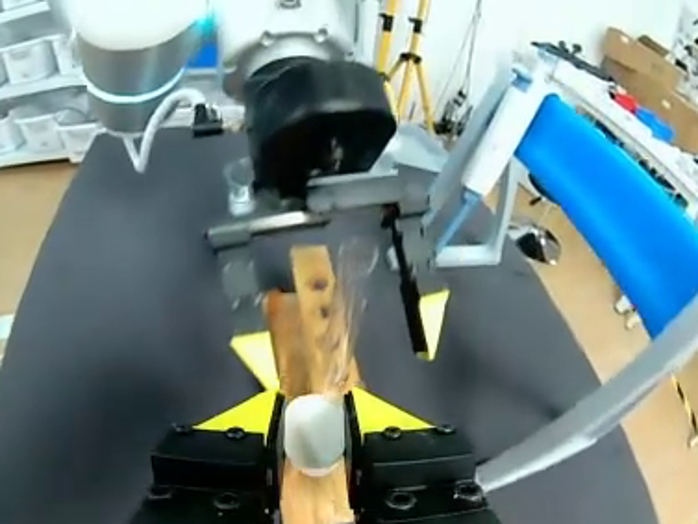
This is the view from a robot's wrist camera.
<question>Find the real distance, not the image one, between the spot at pixel 484,39 and the spot at pixel 600,419. (in cm) No need to be exact. Number only.</question>
<answer>273</answer>
<question>How far is the spot at pixel 600,419 from where the picture was taken? (in cm) No need to be exact. Number only.</question>
<answer>21</answer>
<question>Next: depth of the spot at pixel 73,154 minus depth of the spot at pixel 187,236. (in cm) No need to be exact. Number only.</question>
<answer>109</answer>
<question>Depth reading at the spot at pixel 608,163? (in cm) No need to be exact. Number only.</question>
<answer>24</answer>
<question>Is the spot at pixel 484,39 less than 500 cm away from where the picture was taken?</question>
<answer>yep</answer>
<question>Please report the distance between the lens and the spot at pixel 50,204. (in cm) No need to be exact. Number only.</question>
<answer>151</answer>
